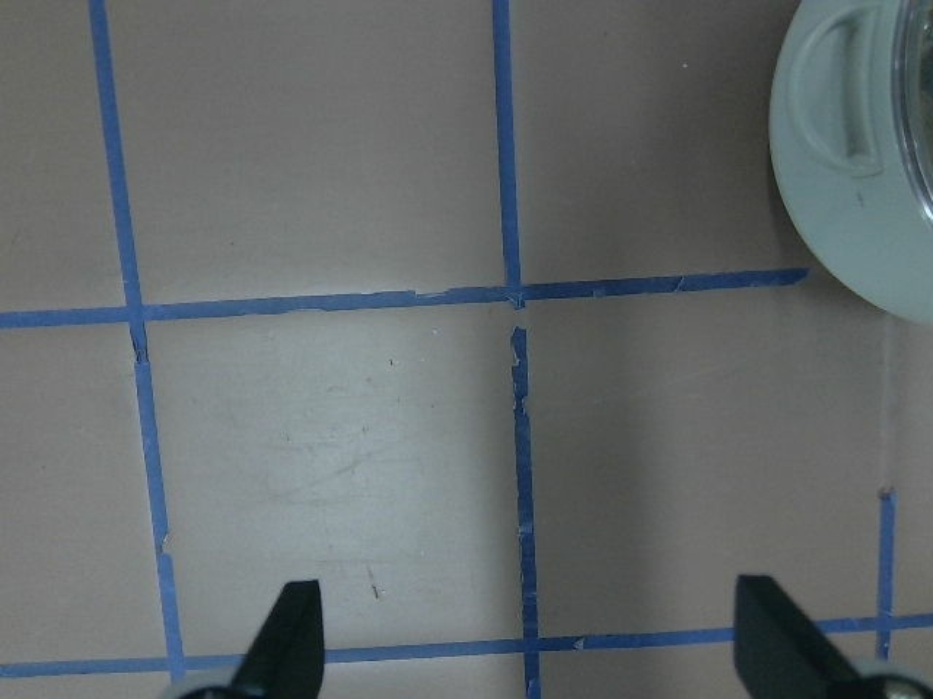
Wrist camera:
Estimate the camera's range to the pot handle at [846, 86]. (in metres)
Around 0.33 meters.
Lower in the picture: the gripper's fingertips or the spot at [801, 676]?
The spot at [801, 676].
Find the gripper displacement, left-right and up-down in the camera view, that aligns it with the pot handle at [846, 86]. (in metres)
Right by 0.17 meters, up by 0.17 meters.
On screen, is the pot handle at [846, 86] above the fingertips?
Yes.
